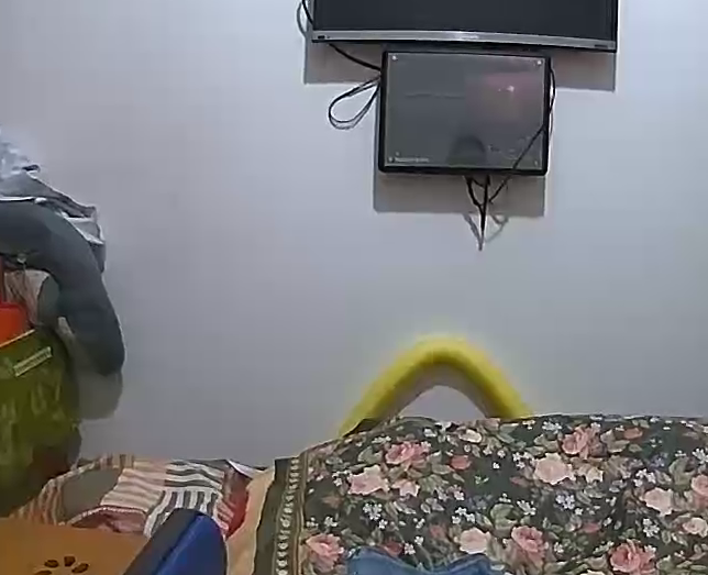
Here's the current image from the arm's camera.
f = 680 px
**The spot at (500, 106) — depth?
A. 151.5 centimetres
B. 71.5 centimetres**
A

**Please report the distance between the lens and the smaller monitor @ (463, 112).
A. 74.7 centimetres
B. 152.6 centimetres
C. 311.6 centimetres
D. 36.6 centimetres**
B

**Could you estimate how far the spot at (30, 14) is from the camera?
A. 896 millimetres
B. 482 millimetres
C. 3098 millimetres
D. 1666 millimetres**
D

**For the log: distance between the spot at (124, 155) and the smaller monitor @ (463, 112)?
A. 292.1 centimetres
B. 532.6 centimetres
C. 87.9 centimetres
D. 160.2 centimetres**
C

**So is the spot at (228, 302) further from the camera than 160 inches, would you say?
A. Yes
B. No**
B

